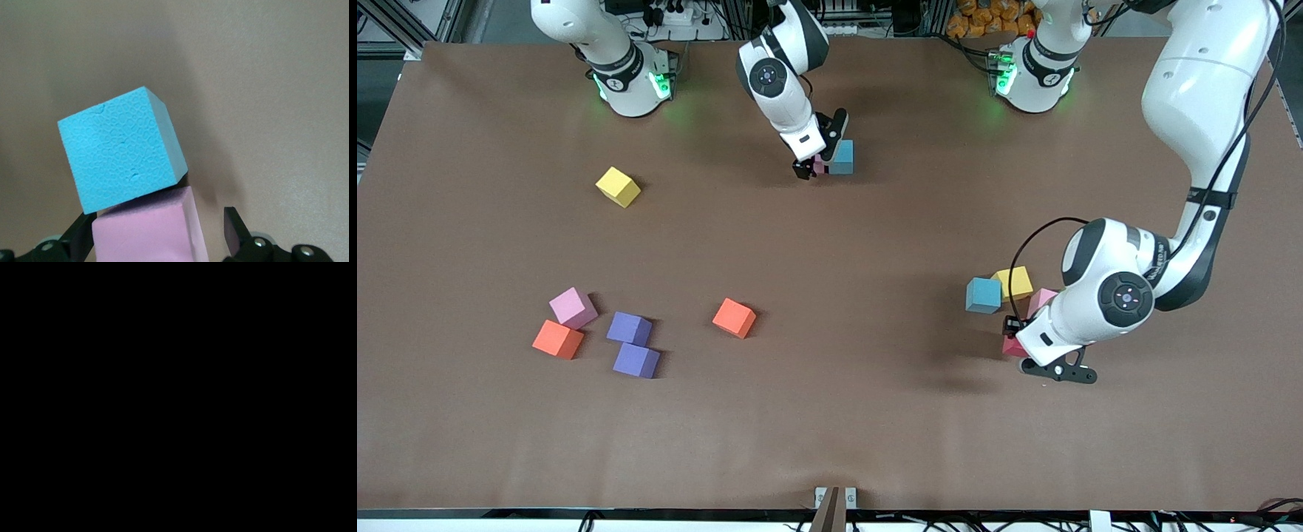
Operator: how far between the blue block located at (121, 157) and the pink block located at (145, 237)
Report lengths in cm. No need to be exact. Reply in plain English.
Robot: Roughly 5 cm in a straight line.
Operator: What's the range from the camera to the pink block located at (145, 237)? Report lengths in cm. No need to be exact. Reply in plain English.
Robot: 12 cm.
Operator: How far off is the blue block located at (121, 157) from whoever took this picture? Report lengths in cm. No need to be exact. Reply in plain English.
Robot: Depth: 13 cm.
